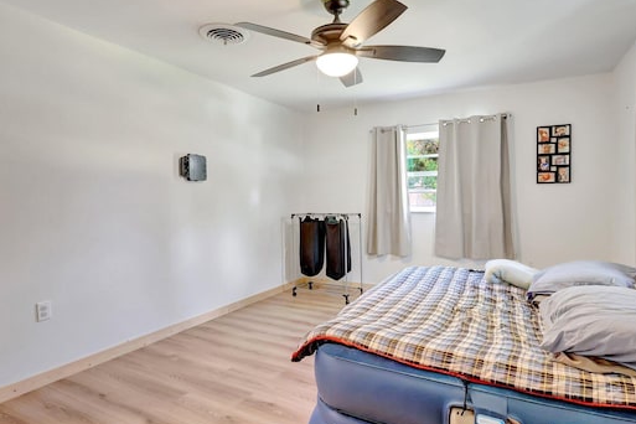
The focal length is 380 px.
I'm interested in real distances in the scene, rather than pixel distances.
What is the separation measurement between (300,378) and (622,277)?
1972 mm

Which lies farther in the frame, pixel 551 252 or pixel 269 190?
pixel 269 190

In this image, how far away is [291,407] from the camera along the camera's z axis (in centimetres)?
216

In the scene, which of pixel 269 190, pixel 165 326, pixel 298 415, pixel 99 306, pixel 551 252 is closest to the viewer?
pixel 298 415

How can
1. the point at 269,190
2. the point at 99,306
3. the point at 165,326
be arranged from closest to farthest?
the point at 99,306
the point at 165,326
the point at 269,190

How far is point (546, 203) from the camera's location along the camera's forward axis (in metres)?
3.88

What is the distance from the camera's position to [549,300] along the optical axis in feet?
6.18

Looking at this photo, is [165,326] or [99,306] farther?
[165,326]

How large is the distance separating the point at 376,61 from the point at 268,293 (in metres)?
2.88

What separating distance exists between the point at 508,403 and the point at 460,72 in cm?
306

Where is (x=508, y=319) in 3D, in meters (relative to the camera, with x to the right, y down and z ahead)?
(0.95, 0.53, 1.86)

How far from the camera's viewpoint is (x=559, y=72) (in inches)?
140

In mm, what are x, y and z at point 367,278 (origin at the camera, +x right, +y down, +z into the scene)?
(636, 849, 4814)

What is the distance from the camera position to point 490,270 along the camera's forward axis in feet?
8.57

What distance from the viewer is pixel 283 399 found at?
88.1 inches

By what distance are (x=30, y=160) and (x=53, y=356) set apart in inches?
51.2

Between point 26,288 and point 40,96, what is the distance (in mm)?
1239

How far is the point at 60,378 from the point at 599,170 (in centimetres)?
485

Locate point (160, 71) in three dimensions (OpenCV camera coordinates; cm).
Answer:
(-135, -121, 321)

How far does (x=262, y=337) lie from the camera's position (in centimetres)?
323

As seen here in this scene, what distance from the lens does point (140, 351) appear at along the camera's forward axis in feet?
9.81

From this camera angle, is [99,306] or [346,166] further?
[346,166]

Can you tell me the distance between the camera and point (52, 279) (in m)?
2.51
